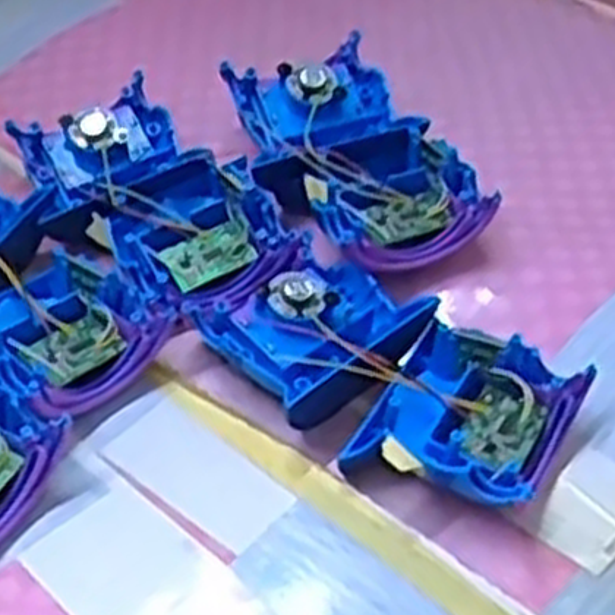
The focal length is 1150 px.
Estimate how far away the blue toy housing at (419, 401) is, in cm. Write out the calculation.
Edge pixels: (192, 311), (546, 472)
Physical size ≈ 17.4 cm
Apparent size = sqrt((546 - 192)^2 + (472 - 311)^2) = 389 px
Depth = focal length * physical size / apparent size = 1150 * 17.4 / 389 = 51.4 cm
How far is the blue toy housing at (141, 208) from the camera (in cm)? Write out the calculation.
Edge pixels: (32, 124), (235, 308)
Physical size ≈ 14.2 cm
Apparent size = sqrt((235 - 32)^2 + (308 - 124)^2) = 274 px
Depth = focal length * physical size / apparent size = 1150 * 14.2 / 274 = 59.6 cm
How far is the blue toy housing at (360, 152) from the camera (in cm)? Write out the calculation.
Edge pixels: (223, 61), (408, 271)
Physical size ≈ 14.5 cm
Apparent size = sqrt((408 - 223)^2 + (271 - 61)^2) = 280 px
Depth = focal length * physical size / apparent size = 1150 * 14.5 / 280 = 59.6 cm
